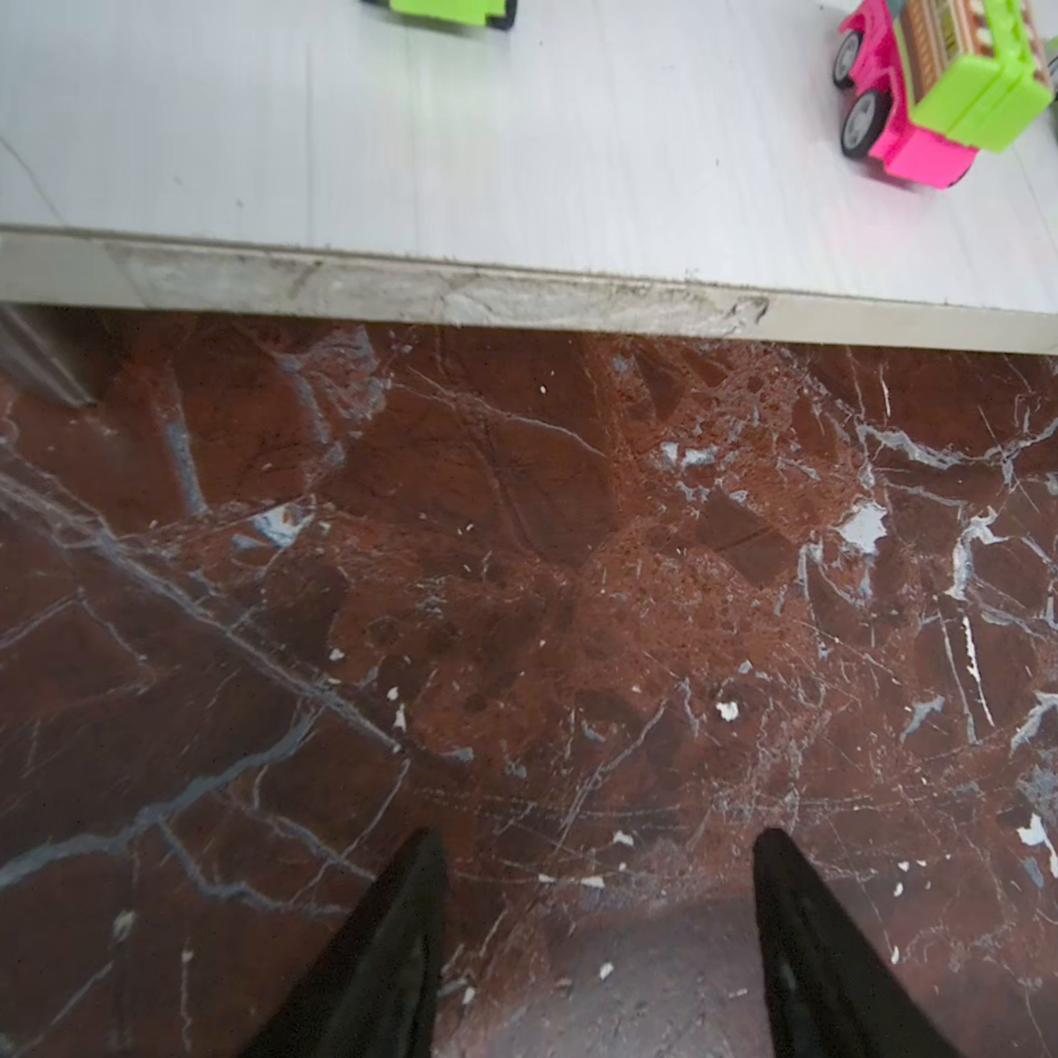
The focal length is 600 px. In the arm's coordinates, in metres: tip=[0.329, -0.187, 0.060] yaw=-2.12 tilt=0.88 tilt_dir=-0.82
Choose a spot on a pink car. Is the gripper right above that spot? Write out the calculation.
Pink car: at (942, 91)
Going straight down, the gripper lands at: (535, 840)
Error right in the picture ~ 0.059 m
Error up in the picture ~ 0.134 m
Picture right, in the arm's axes = (cos(yaw), sin(yaw)) = (cos(-2.12), sin(-2.12)) = (-0.522, -0.853)
Picture up, in the arm's axes = (-sin(yaw), cos(yaw)) = (0.853, -0.522)
Move = error right * picture right + error up * picture up = 0.059 * (-0.522, -0.853) + 0.134 * (0.853, -0.522) = (0.084, -0.120) m
Target = tip + move = (0.329, -0.187) + (0.084, -0.120) = (0.413, -0.307) m
Length of the move = sqrt(0.084**2 + (-0.120)**2) = 0.146 m
Lined up (within 0.02 m)? 0.146 >= 0.02, so no
